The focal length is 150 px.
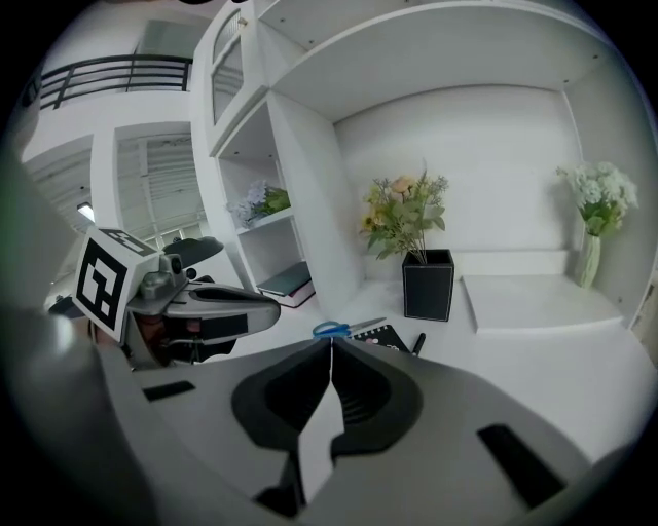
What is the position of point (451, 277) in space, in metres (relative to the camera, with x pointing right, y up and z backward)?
(0.197, -0.025, -0.218)

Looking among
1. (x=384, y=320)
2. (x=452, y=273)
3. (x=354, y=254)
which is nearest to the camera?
(x=452, y=273)

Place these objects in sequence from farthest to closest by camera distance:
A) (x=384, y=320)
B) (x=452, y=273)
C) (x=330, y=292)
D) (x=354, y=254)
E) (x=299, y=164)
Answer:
(x=354, y=254) > (x=330, y=292) > (x=384, y=320) > (x=299, y=164) > (x=452, y=273)

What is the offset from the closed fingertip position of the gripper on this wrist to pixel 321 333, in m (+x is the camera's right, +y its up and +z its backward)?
(-0.015, -0.090, -0.192)

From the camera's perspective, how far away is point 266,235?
0.501m

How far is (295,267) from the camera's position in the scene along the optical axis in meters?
0.557

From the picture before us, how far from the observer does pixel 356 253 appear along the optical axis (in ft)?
1.485

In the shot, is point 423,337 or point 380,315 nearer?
point 423,337

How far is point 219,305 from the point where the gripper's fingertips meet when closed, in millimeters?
94

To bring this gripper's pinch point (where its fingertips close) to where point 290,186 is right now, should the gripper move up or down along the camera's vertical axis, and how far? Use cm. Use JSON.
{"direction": "up", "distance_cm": 18.9}

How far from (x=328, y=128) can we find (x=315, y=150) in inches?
4.94

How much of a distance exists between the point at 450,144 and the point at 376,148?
193mm

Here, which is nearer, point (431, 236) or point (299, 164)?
point (299, 164)

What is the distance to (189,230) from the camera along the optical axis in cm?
358.1

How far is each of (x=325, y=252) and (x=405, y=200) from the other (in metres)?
0.205

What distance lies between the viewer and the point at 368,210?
443mm

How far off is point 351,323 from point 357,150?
464 mm

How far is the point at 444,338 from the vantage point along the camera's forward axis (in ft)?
0.712

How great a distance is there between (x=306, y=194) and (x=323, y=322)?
276 millimetres

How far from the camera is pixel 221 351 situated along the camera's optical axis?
0.140m

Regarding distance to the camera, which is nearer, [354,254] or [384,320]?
[384,320]

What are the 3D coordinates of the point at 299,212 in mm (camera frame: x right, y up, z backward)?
(-59, 93, -272)

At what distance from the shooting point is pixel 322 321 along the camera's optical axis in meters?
0.345

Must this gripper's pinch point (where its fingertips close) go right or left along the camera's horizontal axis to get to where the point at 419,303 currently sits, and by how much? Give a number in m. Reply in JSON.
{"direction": "right", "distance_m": 0.172}

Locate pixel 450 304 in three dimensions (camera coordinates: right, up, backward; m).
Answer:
(0.212, -0.075, -0.234)

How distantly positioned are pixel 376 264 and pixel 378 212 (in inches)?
7.19

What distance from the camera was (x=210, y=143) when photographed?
315mm
